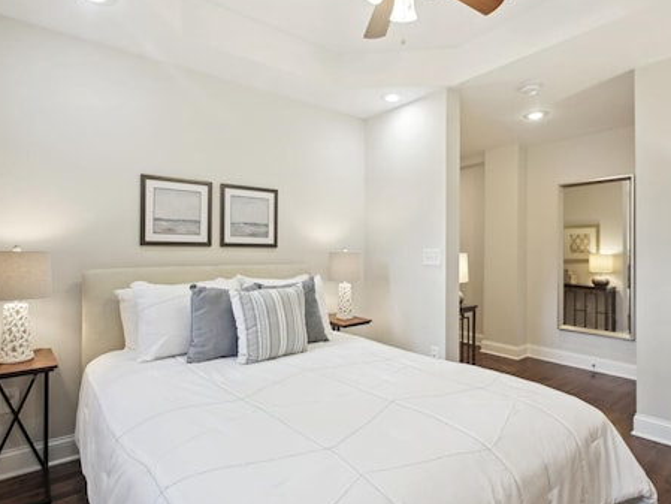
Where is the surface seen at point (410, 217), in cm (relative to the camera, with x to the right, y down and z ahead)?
(68, -30, 345)

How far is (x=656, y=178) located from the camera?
266 cm

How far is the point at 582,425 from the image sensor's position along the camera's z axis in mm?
1348

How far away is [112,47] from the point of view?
2.69m

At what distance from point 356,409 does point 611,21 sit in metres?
2.55

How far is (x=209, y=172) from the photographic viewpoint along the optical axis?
120 inches

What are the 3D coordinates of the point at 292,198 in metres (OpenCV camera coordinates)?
(-0.38, -0.47, 3.49)

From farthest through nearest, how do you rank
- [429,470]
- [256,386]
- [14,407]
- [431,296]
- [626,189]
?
[626,189]
[431,296]
[14,407]
[256,386]
[429,470]

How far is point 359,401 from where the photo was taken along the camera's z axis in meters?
1.46

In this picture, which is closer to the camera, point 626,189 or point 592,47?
point 592,47

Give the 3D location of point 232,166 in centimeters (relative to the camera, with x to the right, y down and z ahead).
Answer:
(-81, -67, 315)

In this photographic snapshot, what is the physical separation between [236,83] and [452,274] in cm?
232

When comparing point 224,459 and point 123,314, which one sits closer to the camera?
point 224,459

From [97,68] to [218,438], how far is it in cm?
257

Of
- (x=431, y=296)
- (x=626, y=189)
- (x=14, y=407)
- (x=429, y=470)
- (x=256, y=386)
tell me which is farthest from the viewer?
(x=626, y=189)

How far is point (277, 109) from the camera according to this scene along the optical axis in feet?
11.2

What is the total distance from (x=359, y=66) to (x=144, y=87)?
1619 mm

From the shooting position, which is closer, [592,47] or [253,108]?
[592,47]

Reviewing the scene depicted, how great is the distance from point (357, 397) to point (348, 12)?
2443 mm

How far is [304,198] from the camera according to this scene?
3.56m

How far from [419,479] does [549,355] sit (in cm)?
443

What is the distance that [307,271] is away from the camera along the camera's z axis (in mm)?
3485

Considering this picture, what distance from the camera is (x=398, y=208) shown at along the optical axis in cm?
358
